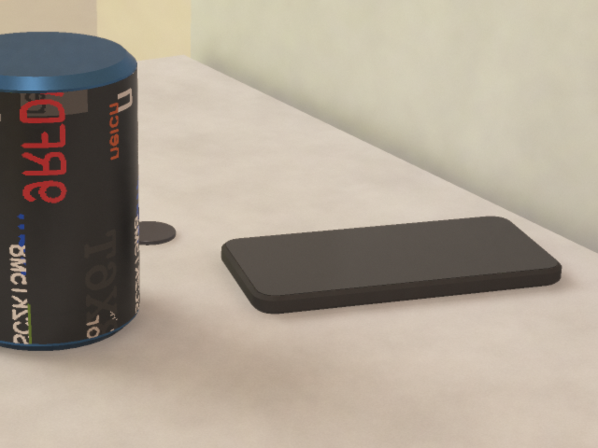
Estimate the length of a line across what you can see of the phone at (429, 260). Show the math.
Physical size ≈ 14.1 cm
Opposite edges: (233, 278), (545, 250)
Apparent size = √((545 − 233)² + (278 − 250)²) = 313 px
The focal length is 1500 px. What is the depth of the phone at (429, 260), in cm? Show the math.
Depth = focal length × physical size / apparent size = 1500 × 14.1 / 313 = 67.6 cm
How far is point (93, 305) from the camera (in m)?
0.577
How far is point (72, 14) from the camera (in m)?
4.910
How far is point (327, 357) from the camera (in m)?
0.582
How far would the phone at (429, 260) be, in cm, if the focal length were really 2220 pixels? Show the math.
Depth = focal length × physical size / apparent size = 2220 × 14.1 / 313 = 100.0 cm
